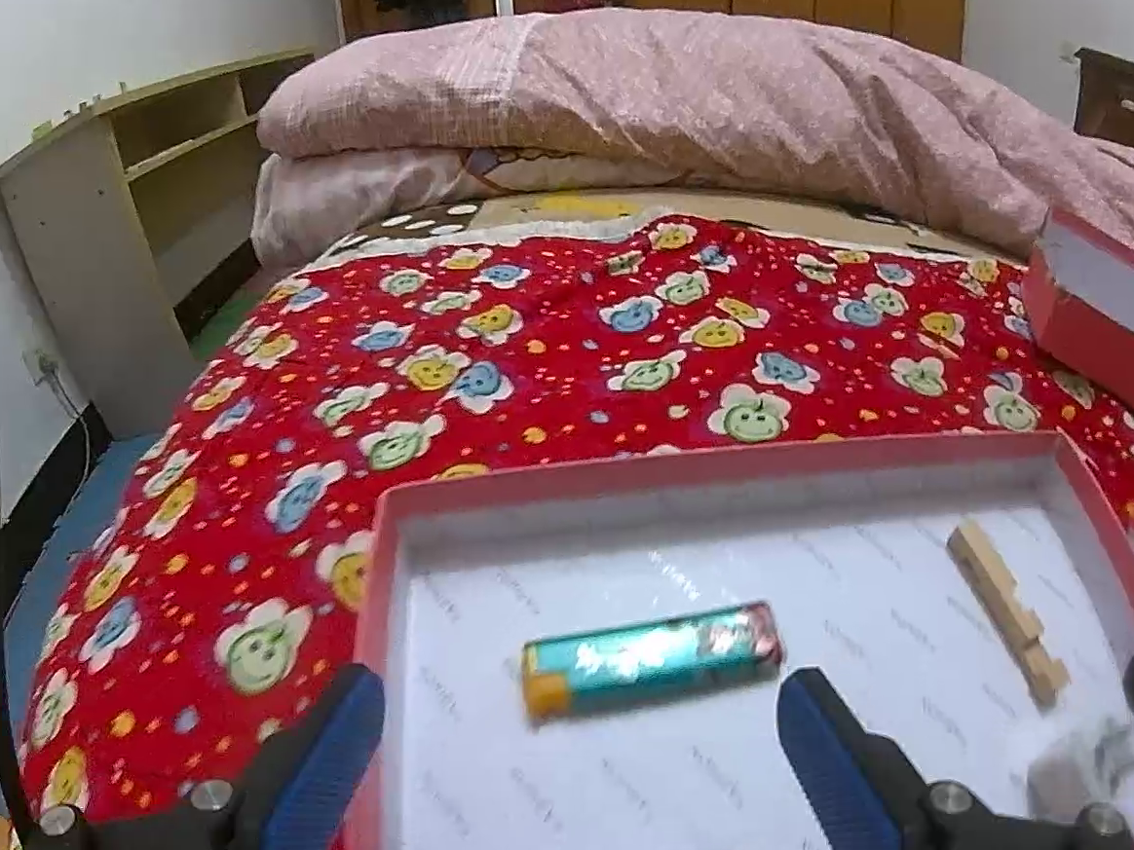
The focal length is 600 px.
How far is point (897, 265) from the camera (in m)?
0.398
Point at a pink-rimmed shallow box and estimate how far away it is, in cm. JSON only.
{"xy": [700, 460], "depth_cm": 19.5}
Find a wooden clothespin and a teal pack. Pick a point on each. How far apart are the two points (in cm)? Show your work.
Wooden clothespin: pixel (1007, 613), depth: about 17.3 cm
Teal pack: pixel (652, 662), depth: about 17.1 cm
Difference across the image: about 13.4 cm
Depth difference = 17.3 - 17.1 = 0.2 cm
Straight-line distance = sqrt(difference across the image^2 + depth difference^2) = sqrt(13.4^2 + 0.2^2) = 13.4 cm
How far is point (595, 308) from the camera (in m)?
0.342
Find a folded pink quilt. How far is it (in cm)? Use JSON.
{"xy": [652, 102], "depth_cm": 51.2}
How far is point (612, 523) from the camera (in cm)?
20.6
